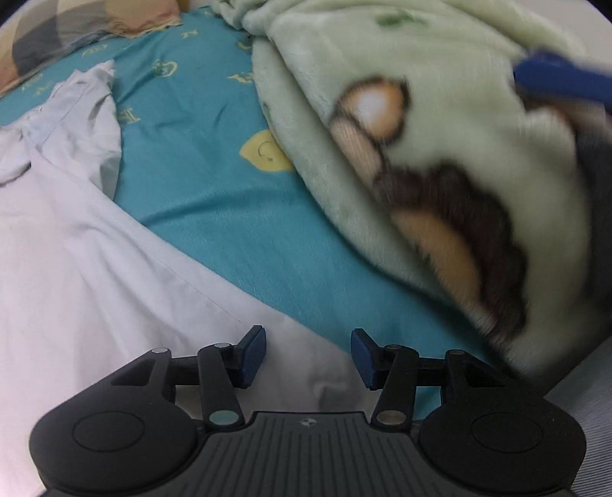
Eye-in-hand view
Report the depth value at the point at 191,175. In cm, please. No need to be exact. 23 centimetres
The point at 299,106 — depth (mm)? 191 millimetres
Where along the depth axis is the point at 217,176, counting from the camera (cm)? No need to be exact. 23 centimetres
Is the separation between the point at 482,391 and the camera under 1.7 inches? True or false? false
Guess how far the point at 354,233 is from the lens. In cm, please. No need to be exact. 19 centimetres
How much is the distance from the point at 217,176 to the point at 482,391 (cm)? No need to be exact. 23 centimetres
